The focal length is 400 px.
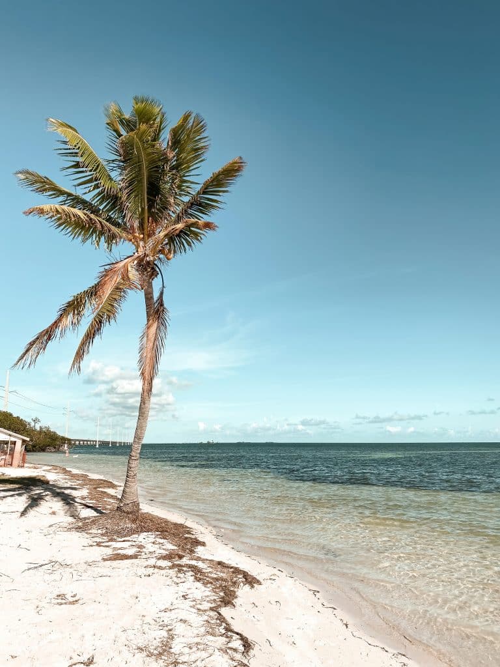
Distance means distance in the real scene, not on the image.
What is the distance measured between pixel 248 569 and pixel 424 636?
3.61m

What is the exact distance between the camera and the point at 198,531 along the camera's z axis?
40.6ft

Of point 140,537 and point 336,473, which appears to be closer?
point 140,537

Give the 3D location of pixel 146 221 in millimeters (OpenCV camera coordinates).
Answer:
(-2874, -3108, 11094)

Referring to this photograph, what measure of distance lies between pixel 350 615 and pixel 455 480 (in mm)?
31907

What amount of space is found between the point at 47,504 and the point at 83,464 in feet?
131

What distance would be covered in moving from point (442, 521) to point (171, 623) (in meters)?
13.8

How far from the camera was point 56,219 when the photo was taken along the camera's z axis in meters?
10.8

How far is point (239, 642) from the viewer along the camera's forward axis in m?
5.15

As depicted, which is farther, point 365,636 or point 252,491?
point 252,491

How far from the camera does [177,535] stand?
35.5ft

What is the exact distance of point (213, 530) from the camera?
13133mm

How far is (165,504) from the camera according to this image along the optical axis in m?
18.6

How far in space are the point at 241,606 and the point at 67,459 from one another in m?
62.5

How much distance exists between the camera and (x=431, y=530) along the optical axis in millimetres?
13992

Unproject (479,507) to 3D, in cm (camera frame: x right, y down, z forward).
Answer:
(1098, 833, 1917)

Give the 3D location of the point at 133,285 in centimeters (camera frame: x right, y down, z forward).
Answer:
(-315, -130, 1087)

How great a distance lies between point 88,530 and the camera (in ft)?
34.0

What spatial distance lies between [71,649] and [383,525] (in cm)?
1257

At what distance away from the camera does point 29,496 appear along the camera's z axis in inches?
631

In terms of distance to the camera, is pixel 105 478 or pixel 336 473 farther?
pixel 336 473

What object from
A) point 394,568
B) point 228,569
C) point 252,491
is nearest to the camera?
point 228,569

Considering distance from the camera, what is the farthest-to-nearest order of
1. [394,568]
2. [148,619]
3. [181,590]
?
[394,568]
[181,590]
[148,619]
